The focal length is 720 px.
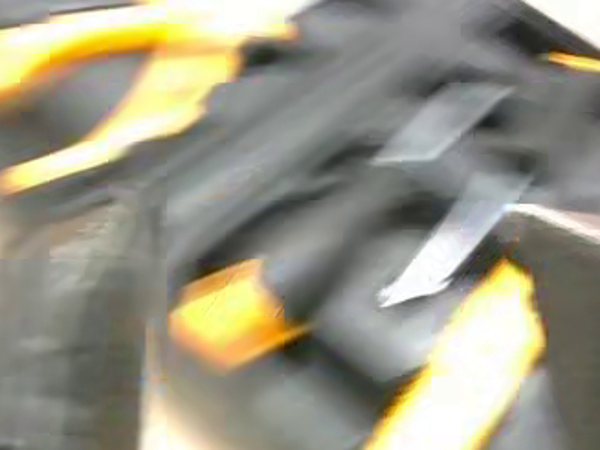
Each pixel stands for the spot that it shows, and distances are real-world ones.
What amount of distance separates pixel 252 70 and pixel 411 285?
92mm

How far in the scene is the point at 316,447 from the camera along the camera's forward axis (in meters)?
0.153

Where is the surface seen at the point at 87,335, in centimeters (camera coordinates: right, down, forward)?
(-1.9, 1.0, 6.2)

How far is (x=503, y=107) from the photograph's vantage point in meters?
0.257

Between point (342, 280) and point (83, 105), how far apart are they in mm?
90

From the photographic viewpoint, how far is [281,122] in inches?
8.64

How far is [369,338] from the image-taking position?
174mm

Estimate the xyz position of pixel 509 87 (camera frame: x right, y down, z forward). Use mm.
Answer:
(76, -50, 268)

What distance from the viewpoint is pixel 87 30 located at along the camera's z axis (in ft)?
0.737

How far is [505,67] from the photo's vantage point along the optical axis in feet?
0.915

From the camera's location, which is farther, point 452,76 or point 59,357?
point 452,76

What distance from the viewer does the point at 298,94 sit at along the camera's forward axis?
23.1 centimetres

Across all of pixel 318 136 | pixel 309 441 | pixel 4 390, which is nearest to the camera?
pixel 4 390

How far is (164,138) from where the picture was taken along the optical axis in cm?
20.6

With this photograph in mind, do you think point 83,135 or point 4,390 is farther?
point 83,135

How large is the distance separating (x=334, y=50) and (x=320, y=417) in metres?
0.143

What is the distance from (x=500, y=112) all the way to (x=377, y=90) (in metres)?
0.045

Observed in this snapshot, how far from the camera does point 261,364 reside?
16.6 centimetres

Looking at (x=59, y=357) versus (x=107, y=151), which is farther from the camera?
(x=107, y=151)

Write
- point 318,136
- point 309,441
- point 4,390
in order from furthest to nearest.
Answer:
point 318,136 → point 309,441 → point 4,390

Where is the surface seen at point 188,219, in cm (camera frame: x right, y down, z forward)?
(-2.9, -0.1, 18.7)

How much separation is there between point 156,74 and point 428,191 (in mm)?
90
